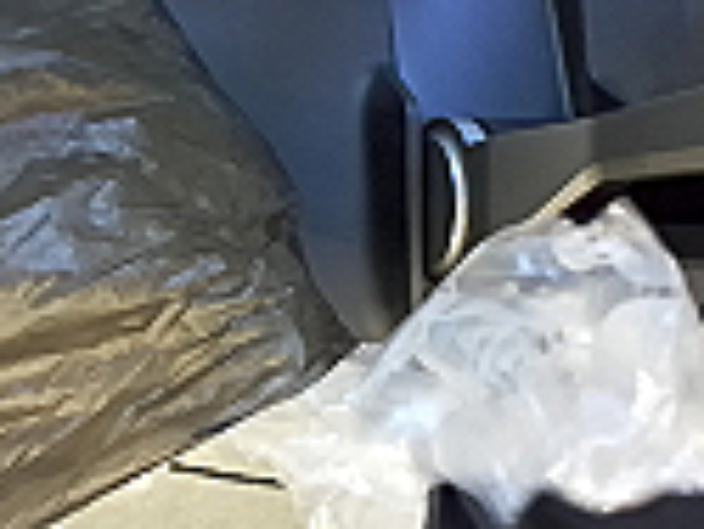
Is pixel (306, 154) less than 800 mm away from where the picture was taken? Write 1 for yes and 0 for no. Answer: 1
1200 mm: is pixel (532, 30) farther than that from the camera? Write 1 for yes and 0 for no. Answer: 0
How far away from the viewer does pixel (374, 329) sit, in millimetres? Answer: 394
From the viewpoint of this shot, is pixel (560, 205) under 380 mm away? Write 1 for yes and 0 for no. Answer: 1
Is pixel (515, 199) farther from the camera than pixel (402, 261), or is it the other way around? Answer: pixel (402, 261)
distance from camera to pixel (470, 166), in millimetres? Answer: 334
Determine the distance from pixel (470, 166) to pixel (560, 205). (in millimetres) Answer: 80
